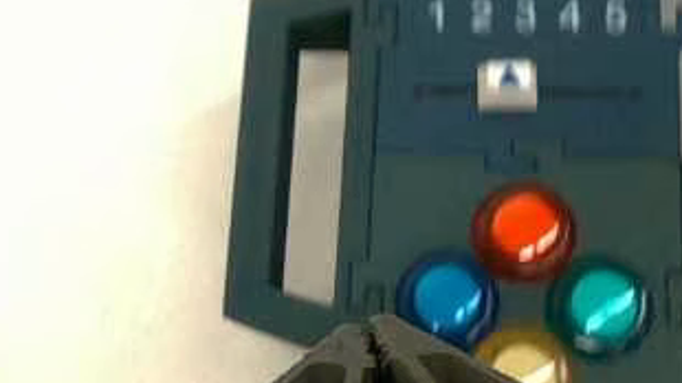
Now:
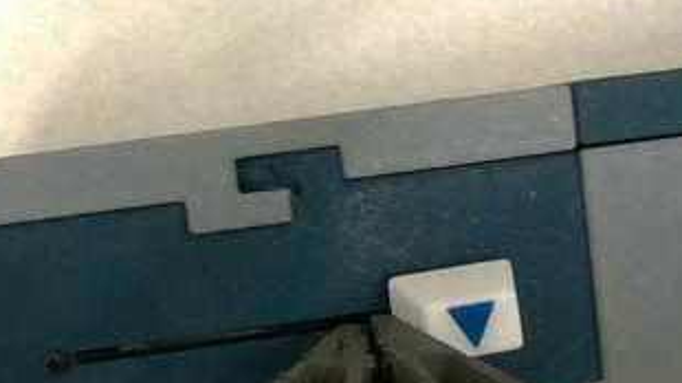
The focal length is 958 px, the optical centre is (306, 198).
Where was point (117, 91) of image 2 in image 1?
out of view
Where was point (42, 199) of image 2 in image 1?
out of view
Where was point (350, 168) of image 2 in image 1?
out of view
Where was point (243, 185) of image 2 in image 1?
out of view
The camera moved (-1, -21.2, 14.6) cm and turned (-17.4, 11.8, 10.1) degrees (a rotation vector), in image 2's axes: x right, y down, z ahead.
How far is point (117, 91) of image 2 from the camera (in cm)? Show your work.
Match in image 1: out of view, so can't triangulate
Depth ≈ 23.0 cm
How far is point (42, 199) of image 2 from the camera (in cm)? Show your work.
Match in image 1: out of view, so can't triangulate
Depth ≈ 14.5 cm
